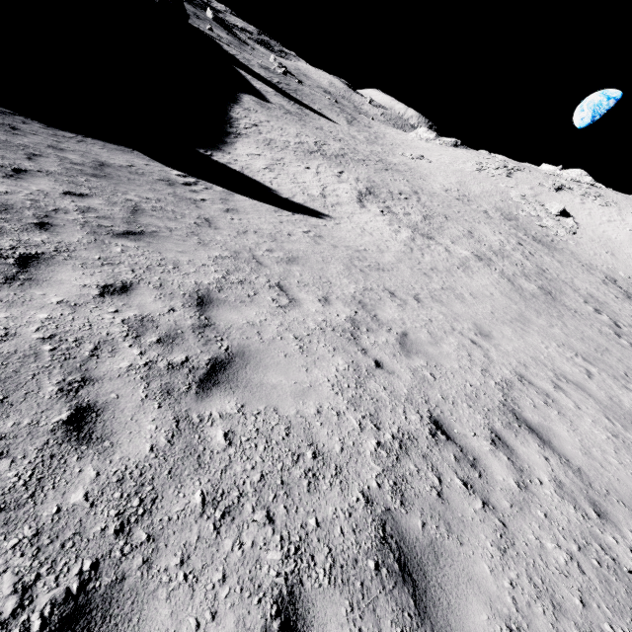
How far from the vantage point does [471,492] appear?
350 cm

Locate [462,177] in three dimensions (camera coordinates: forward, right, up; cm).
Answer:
(4584, 2127, 2013)

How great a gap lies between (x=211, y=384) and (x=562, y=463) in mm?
5225

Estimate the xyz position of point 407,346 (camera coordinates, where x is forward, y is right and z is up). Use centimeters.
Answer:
(655, 189, -62)

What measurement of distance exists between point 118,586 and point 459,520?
9.41 feet

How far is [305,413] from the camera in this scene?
354 cm

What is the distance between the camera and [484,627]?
7.51ft

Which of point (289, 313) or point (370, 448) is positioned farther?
point (289, 313)

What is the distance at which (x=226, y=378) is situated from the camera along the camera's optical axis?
3541mm

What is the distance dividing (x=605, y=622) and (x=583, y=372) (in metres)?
8.39

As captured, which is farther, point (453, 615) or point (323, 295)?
point (323, 295)

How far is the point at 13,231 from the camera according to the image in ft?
14.5

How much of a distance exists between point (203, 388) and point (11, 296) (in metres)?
2.23

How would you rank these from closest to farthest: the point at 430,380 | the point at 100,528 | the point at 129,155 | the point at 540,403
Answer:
1. the point at 100,528
2. the point at 430,380
3. the point at 540,403
4. the point at 129,155

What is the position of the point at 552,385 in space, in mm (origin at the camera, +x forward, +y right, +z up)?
(7441, 5569, -1639)

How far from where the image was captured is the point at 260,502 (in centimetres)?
243

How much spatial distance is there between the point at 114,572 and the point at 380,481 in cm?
223

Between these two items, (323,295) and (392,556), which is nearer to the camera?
(392,556)

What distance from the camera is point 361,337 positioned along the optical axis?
6203 millimetres

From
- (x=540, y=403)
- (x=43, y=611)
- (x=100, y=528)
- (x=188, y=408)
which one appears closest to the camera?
(x=43, y=611)

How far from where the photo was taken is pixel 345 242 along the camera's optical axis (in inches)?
545

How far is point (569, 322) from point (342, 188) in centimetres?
1673

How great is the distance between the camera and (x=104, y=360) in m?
3.04
